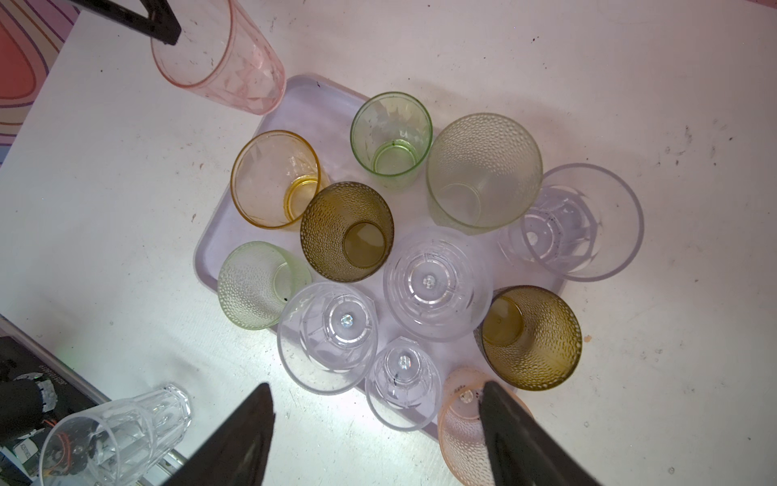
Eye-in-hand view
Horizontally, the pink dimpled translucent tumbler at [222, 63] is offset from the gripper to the left.
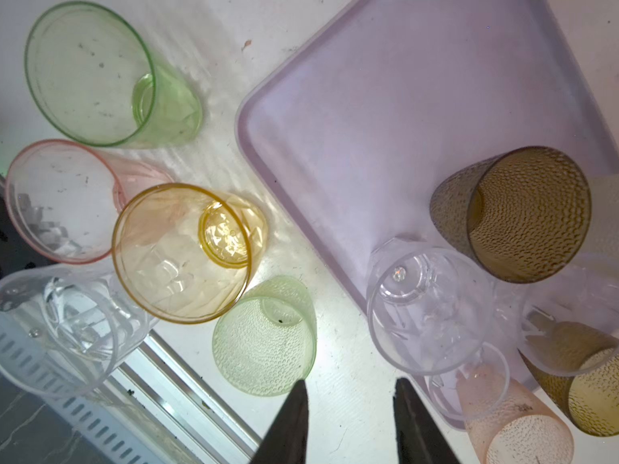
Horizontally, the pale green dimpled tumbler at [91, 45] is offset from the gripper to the left.
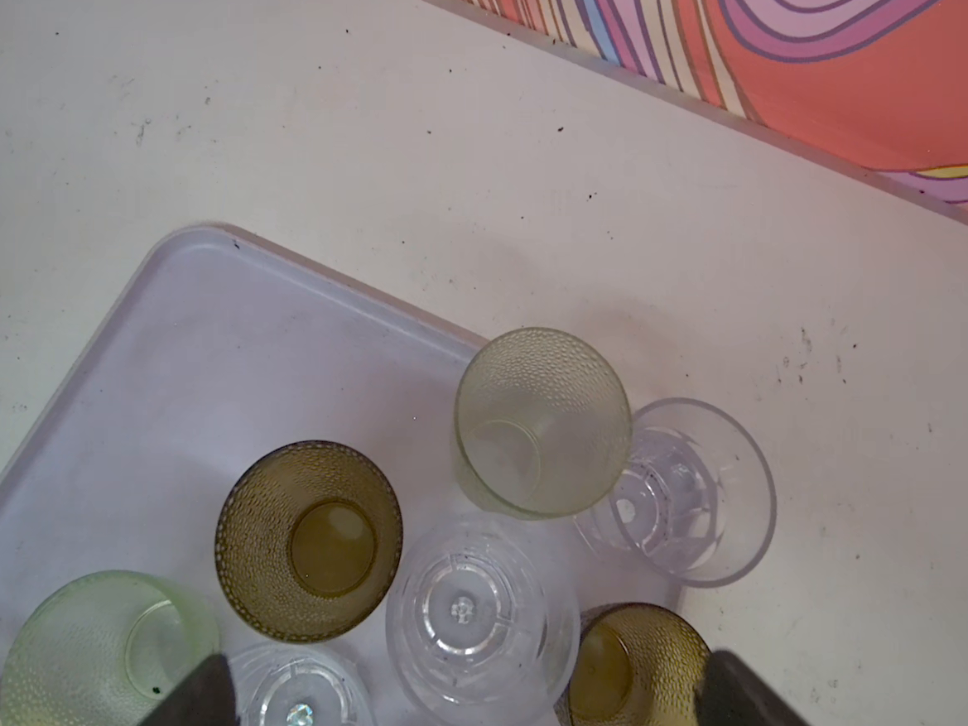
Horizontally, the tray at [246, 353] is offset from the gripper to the left.
